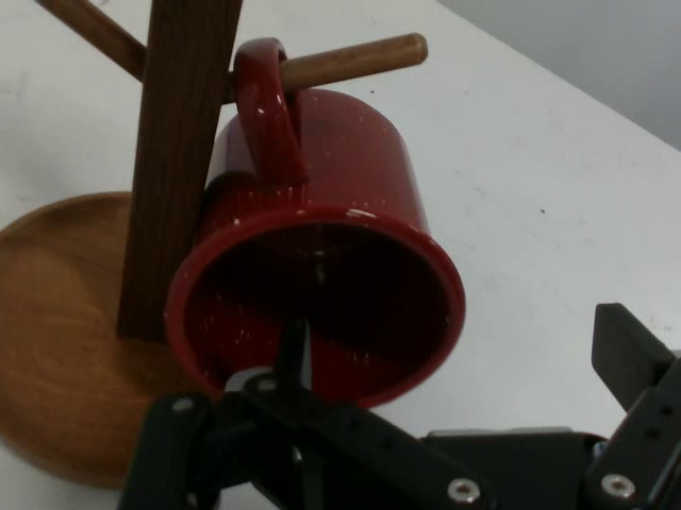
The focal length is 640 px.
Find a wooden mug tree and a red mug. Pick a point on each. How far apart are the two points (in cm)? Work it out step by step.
Wooden mug tree: at (90, 260), depth ≈ 28.7 cm
Red mug: at (369, 266), depth ≈ 26.2 cm
Gap across the image ≈ 12.2 cm
Depth gap = 28.7 - 26.2 = 2.5 cm
Distance = √(gap across the image² + depth gap²) = √(12.2² + 2.5²) = 12.5 cm
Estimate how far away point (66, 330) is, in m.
0.26
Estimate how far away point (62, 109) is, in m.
0.37
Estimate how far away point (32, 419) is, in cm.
23.2
